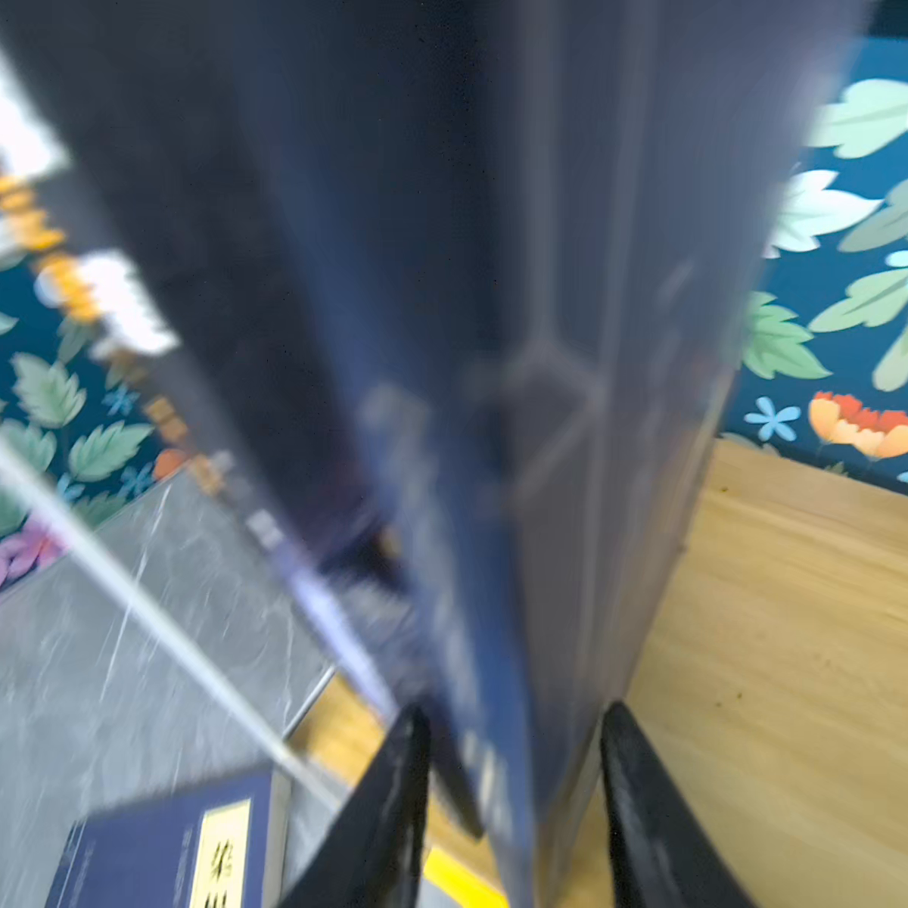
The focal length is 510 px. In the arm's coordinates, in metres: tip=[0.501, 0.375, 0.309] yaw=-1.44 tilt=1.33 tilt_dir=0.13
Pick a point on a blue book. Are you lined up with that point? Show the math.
Blue book: at (190, 849)
Where the gripper would land if it went straight down: (506, 852)
Error right in the image ≈ -0.191 m
Error up in the image ≈ 0.046 m
Image right, in the arm's axes = (cos(yaw), sin(yaw)) = (cos(-1.44), sin(-1.44)) = (0.130, -0.991)
Image up, in the arm's axes = (-sin(yaw), cos(yaw)) = (0.991, 0.130)
Move = error right × image right + error up × image up = -0.191 × (0.130, -0.991) + 0.046 × (0.991, 0.130) = (0.021, 0.195) m
Goal = tip + move = (0.501, 0.375) + (0.021, 0.195) = (0.522, 0.570) m
Length of the move = √(0.021² + 0.195²) = 0.196 m
Lined up (within 0.02 m)? 0.196 ≥ 0.02, so no
